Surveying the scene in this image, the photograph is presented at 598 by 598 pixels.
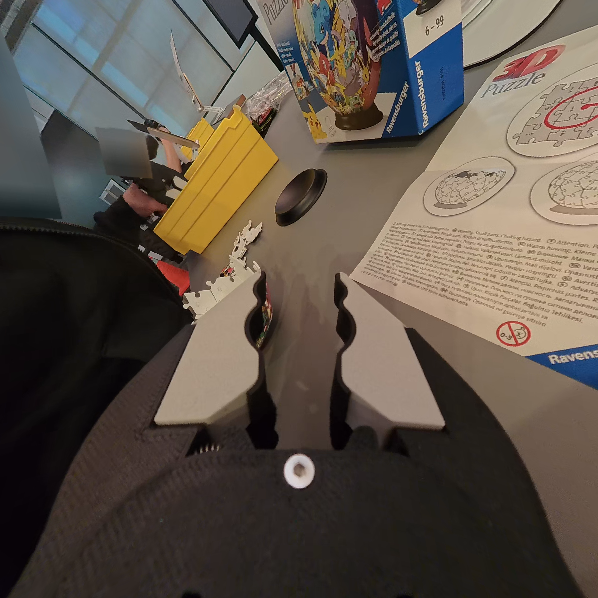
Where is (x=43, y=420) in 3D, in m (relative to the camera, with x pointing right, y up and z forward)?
(-0.202, -0.096, 0.198)

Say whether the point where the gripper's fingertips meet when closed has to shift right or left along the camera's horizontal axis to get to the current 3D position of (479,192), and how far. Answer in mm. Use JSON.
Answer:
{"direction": "right", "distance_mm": 112}

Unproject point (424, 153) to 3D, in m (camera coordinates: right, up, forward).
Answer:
(0.106, 0.123, 0.211)

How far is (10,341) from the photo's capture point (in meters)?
0.19

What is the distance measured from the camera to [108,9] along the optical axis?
3.35m

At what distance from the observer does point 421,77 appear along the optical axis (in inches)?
7.22

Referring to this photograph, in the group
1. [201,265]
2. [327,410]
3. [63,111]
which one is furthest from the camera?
[63,111]

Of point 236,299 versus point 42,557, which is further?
point 236,299

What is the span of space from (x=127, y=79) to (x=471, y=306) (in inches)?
217.94

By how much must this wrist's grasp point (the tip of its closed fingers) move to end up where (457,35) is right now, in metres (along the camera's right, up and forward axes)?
(0.111, 0.171, 0.025)

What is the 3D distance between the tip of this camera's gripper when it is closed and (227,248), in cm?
34.3

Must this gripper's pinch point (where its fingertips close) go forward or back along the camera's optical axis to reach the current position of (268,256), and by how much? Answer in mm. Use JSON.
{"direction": "forward", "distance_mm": 175}

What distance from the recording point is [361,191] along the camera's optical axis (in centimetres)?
24.9

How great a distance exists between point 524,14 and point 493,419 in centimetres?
32.2

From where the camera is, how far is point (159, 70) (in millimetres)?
3812

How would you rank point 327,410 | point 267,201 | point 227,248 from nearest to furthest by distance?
point 327,410, point 267,201, point 227,248

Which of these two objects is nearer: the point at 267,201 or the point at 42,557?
the point at 42,557

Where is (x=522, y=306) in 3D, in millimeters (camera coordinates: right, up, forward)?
(103, -4, 116)

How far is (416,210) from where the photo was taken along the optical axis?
0.19m

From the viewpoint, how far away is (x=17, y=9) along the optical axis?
2748 mm

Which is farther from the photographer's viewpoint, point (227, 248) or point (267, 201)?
point (227, 248)

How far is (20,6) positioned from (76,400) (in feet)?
16.56

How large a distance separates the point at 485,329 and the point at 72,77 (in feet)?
18.48

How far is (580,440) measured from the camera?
0.286ft

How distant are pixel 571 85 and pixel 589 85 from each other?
0.034ft

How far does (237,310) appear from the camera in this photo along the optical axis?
0.10 metres

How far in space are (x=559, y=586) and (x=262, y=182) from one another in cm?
54.8
